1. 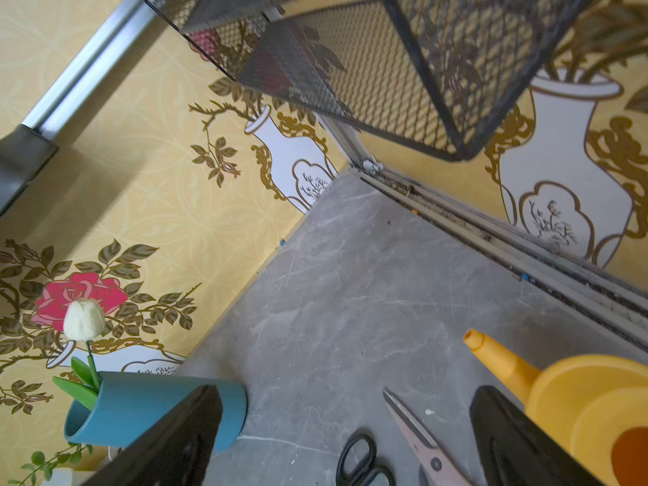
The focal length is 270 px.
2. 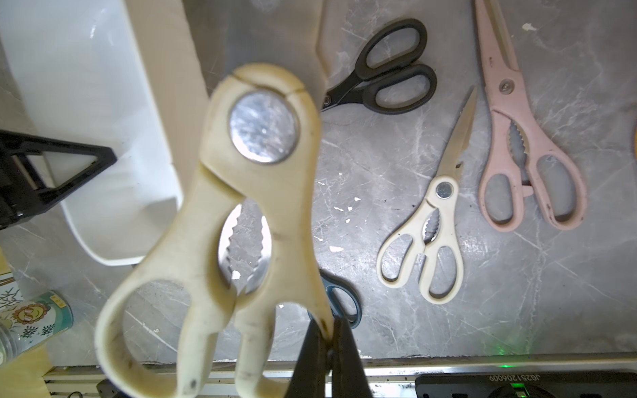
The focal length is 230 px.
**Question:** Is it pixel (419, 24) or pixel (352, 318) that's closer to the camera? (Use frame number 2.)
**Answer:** pixel (419, 24)

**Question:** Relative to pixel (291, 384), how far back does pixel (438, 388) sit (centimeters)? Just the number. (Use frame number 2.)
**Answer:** 18.3

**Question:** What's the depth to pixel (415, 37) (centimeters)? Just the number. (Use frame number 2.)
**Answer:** 20.8

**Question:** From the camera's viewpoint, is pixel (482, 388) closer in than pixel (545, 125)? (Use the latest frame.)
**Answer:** no

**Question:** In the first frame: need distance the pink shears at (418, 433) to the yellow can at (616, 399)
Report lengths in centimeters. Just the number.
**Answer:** 20.4

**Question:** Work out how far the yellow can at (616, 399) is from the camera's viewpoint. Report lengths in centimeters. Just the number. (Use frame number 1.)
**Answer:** 15.7

